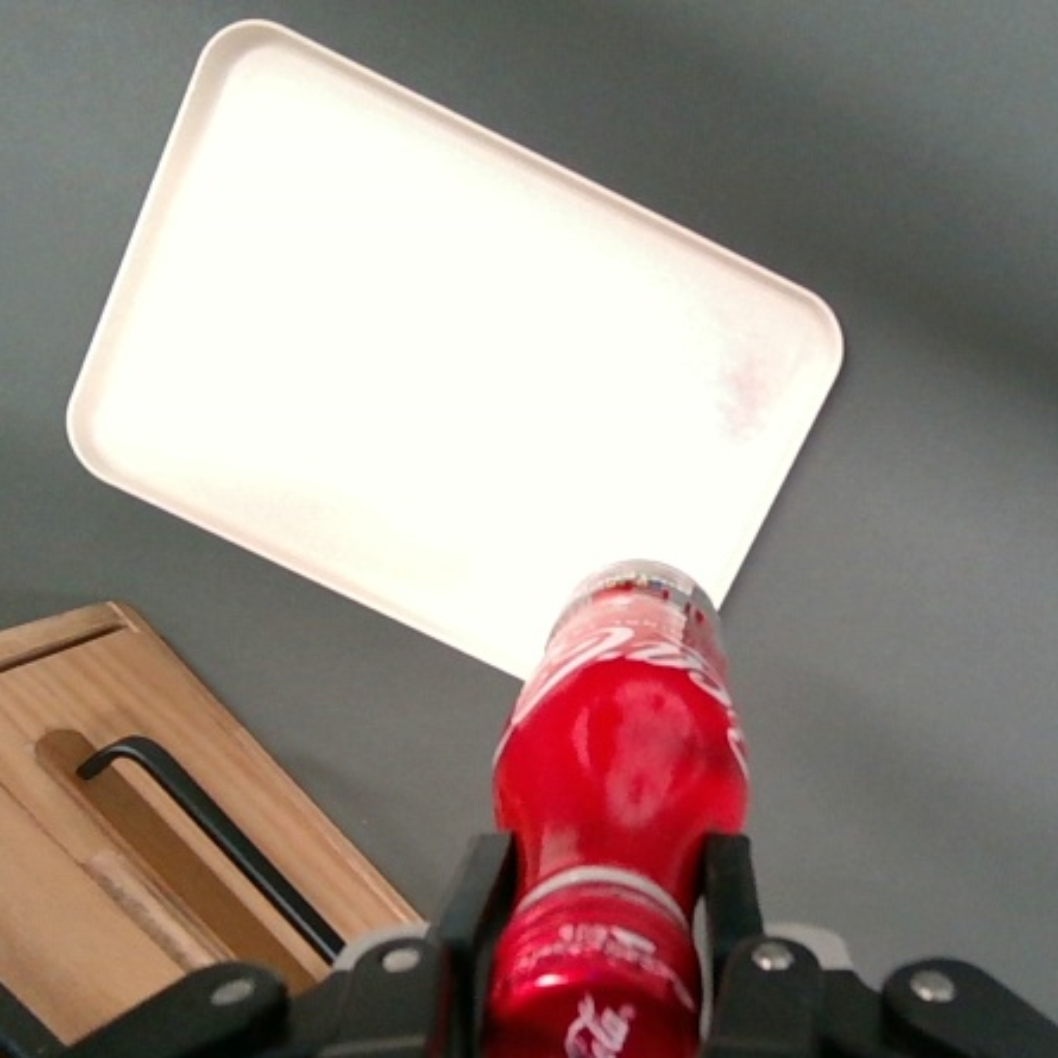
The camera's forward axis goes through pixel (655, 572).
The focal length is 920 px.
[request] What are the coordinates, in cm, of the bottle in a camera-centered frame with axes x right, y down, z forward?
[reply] (-0.5, 2.8, 14.2)
